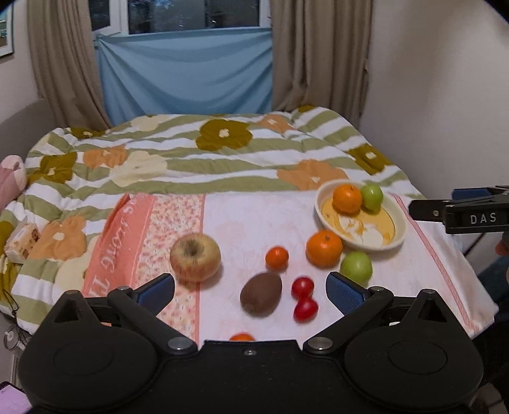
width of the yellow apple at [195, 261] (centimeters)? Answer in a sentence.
The true width of the yellow apple at [195, 261] is 7.2 centimeters.
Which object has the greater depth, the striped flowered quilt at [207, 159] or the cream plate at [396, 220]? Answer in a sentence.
For the striped flowered quilt at [207, 159] versus the cream plate at [396, 220], the deeper object is the striped flowered quilt.
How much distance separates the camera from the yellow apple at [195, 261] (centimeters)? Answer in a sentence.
Relative to the camera, the yellow apple at [195, 261] sits at a depth of 30.8 centimeters.
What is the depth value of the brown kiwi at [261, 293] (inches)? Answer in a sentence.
Measured from the camera, the brown kiwi at [261, 293] is 11.7 inches away.
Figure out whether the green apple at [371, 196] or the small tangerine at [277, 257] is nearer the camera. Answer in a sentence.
The small tangerine at [277, 257] and the green apple at [371, 196] differ in depth, and the closer of them is the small tangerine.
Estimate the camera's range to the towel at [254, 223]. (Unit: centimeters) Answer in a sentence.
Seen from the camera, the towel at [254, 223] lies at a depth of 43.8 centimeters.
